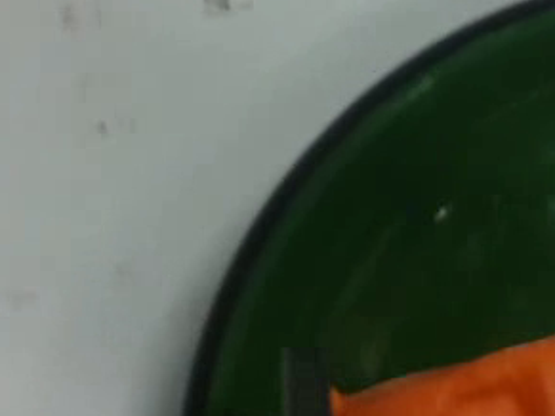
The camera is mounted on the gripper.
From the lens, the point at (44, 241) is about 11 in away.
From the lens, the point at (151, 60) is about 11 in away.
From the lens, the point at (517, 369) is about 7 in away.
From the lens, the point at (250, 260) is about 9 in away.
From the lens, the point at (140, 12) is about 11 in away.
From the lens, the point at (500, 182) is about 10 in away.
